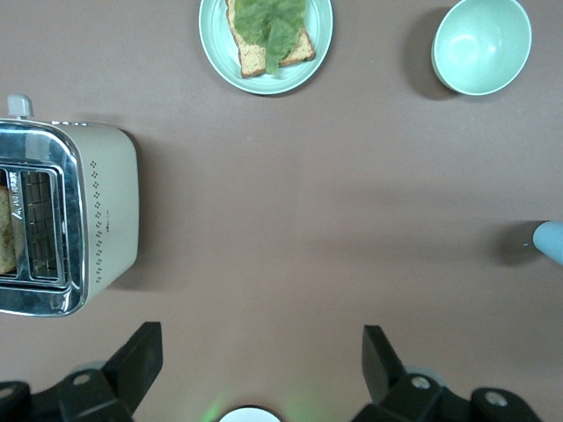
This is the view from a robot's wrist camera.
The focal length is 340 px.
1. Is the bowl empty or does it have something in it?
It is empty.
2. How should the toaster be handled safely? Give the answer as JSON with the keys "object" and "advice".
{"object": "toaster", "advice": "Keep the gripper off the metal top and out of the slots, as they may be hot, and hold it by the outer sides if it must be moved."}
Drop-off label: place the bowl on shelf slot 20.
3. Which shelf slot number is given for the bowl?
Slot 20
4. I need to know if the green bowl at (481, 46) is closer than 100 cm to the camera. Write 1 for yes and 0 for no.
1
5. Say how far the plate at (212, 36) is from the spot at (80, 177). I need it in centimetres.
Just about 28.5 cm.
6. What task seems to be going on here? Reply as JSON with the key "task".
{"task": "making a sandwich"}
